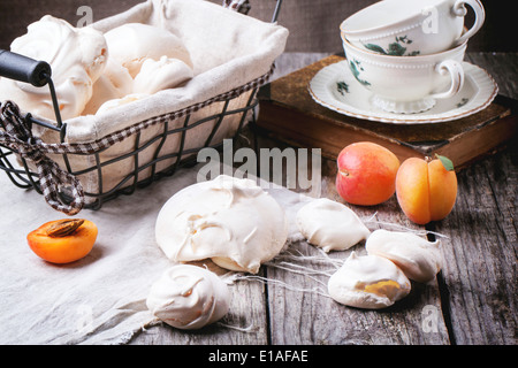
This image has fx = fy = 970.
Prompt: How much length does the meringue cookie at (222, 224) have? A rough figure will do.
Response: 9 cm

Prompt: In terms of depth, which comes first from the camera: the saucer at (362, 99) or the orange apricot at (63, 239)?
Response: The orange apricot

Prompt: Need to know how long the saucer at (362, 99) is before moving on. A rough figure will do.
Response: 15 cm

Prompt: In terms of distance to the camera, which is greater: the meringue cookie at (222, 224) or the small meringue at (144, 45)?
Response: The small meringue

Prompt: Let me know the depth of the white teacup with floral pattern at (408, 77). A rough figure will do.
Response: 78 cm

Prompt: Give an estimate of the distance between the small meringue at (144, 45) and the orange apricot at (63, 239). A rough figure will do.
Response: 18 cm

